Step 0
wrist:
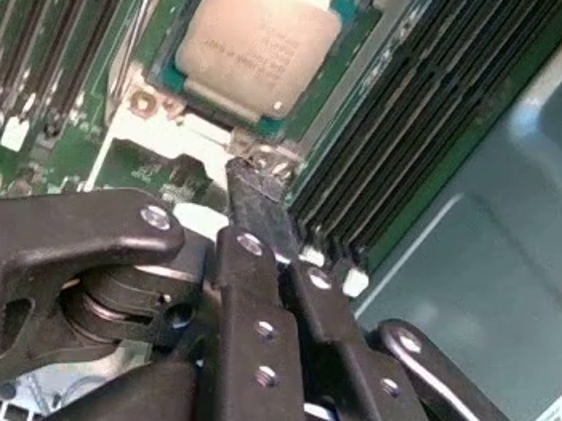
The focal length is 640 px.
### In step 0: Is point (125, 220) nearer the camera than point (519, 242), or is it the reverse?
point (125, 220)

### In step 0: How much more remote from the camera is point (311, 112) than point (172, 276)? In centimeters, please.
11.8

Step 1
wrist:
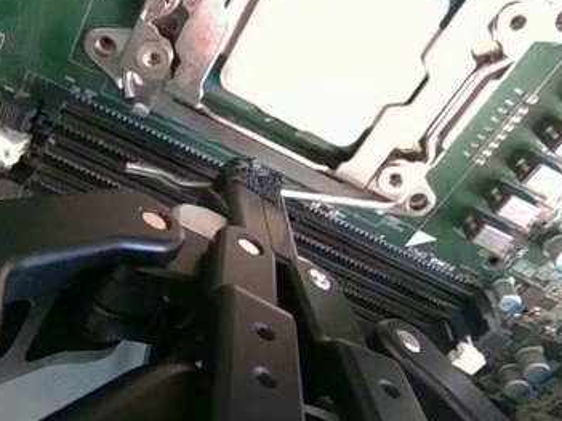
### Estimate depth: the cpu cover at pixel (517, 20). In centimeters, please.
15.4

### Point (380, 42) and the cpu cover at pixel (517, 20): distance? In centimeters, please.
3.1

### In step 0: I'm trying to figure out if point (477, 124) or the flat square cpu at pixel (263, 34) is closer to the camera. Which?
flat square cpu at pixel (263, 34)

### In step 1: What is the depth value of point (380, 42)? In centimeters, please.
15.0

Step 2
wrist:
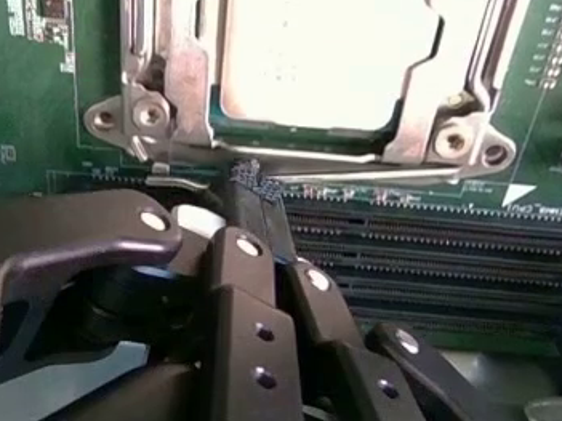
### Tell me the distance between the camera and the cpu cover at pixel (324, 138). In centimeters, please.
15.3

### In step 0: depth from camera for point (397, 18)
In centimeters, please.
21.5

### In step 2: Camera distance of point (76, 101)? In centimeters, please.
14.9

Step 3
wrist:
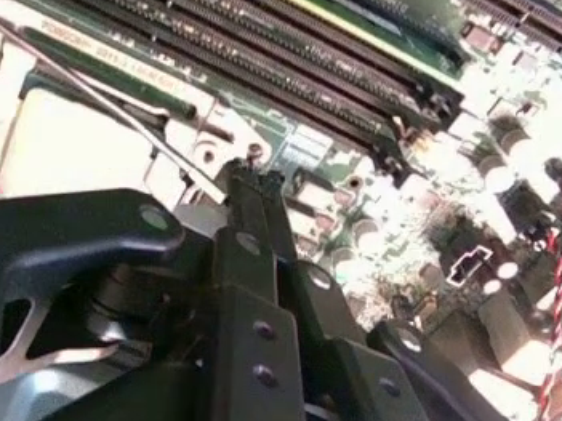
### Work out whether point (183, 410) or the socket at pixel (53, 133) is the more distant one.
socket at pixel (53, 133)

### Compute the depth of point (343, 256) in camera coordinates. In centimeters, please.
20.7

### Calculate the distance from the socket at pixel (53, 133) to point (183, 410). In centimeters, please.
12.1

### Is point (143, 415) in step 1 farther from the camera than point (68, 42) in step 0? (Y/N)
N

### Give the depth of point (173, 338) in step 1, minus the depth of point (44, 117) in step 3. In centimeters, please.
-6.7

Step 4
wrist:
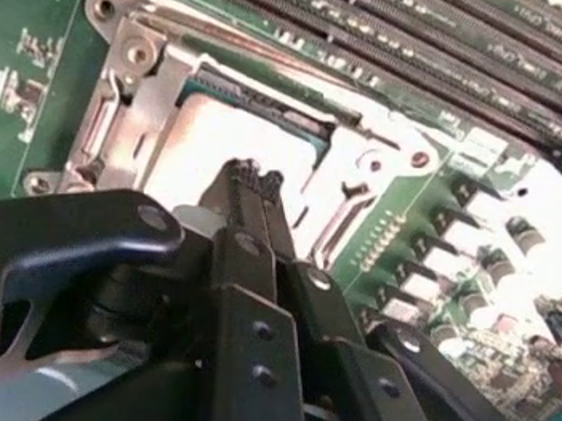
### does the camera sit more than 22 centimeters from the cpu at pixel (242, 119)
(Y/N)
N

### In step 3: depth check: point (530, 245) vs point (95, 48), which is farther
point (530, 245)

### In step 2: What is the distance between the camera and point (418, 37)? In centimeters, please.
13.8

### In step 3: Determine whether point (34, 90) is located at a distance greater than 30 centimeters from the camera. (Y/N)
N

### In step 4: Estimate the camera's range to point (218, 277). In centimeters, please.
10.7

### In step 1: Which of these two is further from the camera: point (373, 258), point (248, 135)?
point (373, 258)

